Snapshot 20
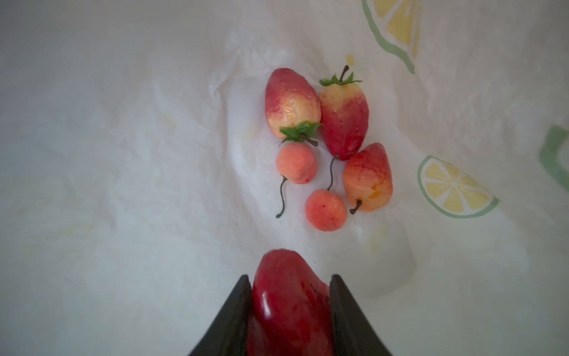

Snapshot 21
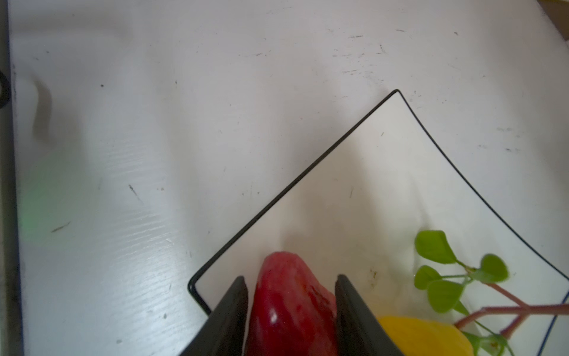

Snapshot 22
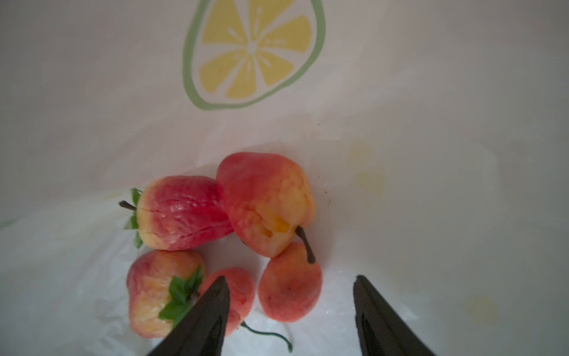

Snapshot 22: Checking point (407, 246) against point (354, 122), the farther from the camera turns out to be point (354, 122).
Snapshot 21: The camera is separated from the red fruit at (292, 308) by 73 mm.
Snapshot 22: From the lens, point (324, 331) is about 136 mm away.
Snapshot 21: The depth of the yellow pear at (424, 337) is 105 mm.
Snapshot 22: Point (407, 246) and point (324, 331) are 78 mm apart.
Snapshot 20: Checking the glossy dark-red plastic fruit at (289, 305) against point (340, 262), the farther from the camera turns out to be point (340, 262).
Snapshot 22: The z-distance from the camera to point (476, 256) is 116 mm.
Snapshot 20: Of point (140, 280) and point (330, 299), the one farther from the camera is point (140, 280).
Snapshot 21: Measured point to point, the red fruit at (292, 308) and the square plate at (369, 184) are 120 mm apart.
